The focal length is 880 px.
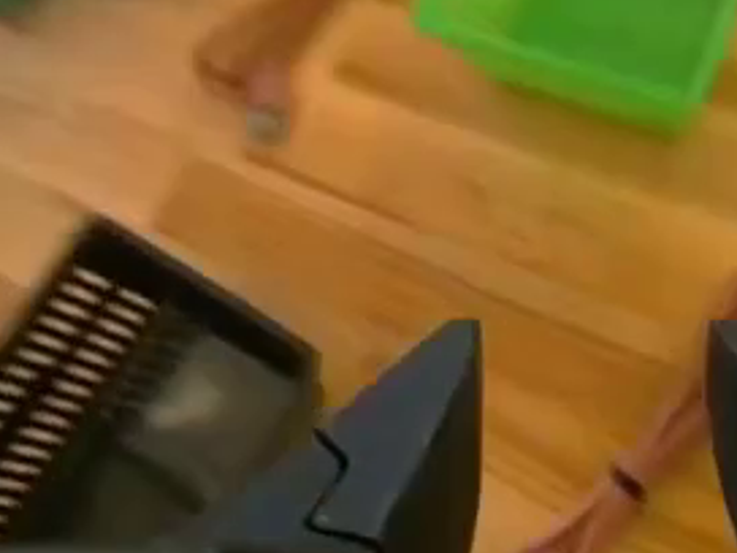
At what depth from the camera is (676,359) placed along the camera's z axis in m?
0.316

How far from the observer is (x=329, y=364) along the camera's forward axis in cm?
36.2

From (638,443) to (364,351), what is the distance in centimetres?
11.3

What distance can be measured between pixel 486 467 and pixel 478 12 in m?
0.178

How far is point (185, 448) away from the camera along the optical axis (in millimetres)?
371

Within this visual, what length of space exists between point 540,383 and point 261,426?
0.111 meters

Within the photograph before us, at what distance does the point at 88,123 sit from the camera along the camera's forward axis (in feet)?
1.426

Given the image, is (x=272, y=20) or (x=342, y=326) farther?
(x=272, y=20)

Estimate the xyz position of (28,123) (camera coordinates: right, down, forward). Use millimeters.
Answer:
(-159, -74, 446)

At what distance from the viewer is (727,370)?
0.091 metres

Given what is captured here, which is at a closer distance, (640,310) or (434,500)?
(434,500)

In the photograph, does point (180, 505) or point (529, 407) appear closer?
point (529, 407)

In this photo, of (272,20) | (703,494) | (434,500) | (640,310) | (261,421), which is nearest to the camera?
(434,500)

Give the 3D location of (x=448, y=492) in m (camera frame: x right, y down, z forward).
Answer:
(0.007, 0.019, 0.080)

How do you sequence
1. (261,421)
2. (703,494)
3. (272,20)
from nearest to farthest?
(703,494) → (261,421) → (272,20)

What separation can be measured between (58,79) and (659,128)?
289 millimetres

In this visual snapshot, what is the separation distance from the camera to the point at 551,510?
12.53 inches

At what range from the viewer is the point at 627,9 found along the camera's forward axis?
0.349 m

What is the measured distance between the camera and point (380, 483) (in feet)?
0.221

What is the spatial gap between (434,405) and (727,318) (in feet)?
0.870

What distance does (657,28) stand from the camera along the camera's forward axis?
34.2 cm

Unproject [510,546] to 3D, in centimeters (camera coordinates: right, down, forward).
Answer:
(5.2, 9.7, 32.0)
